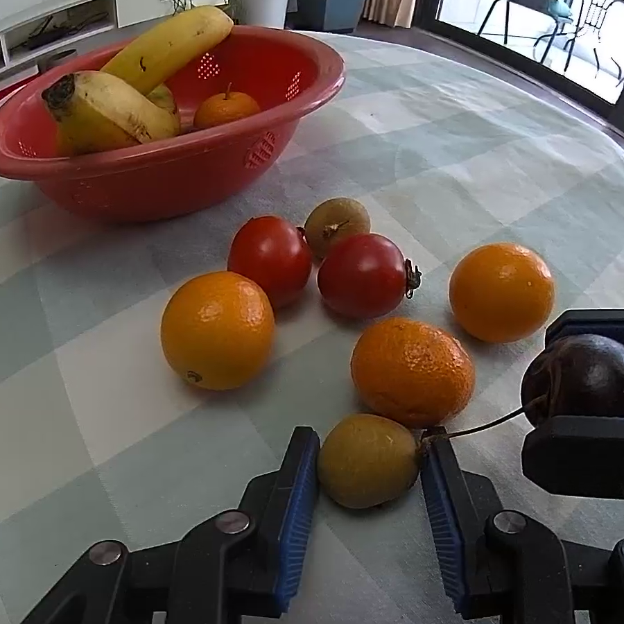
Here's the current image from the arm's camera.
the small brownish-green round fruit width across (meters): 0.027
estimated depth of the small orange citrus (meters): 0.198
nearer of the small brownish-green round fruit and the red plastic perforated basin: small brownish-green round fruit
